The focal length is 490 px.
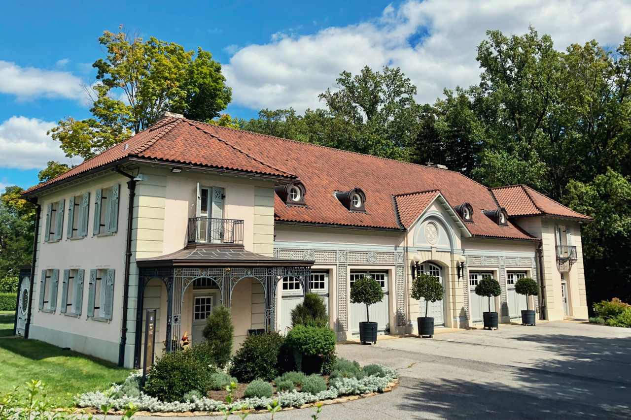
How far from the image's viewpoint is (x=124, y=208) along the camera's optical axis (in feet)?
47.2

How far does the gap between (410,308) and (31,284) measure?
16.1 meters

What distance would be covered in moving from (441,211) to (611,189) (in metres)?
14.7

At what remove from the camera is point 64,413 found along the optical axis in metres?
4.96

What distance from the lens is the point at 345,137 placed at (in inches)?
1480

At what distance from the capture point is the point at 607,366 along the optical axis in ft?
46.8

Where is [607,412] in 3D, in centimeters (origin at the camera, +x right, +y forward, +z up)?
(557, 928, -387)

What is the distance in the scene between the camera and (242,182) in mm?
15609

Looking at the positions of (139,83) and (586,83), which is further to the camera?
(586,83)

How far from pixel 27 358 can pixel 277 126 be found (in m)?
34.1

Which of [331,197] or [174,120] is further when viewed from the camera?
[331,197]

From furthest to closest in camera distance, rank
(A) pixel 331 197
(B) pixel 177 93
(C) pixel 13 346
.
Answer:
(B) pixel 177 93
(A) pixel 331 197
(C) pixel 13 346

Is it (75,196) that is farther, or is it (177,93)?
(177,93)

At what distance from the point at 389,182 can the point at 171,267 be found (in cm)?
1495

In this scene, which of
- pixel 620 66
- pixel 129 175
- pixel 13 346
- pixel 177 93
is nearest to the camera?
pixel 129 175

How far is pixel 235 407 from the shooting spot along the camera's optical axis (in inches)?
184

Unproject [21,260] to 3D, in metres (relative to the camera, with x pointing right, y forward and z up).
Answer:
(-34.35, 56.94, -5.88)

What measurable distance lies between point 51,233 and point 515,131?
3282 centimetres

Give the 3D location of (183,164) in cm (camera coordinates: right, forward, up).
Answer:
(-380, 1401, 131)

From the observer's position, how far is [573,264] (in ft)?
97.0

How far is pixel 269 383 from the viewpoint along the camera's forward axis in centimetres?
1109

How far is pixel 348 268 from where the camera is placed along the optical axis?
19703 millimetres

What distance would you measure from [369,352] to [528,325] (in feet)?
42.1
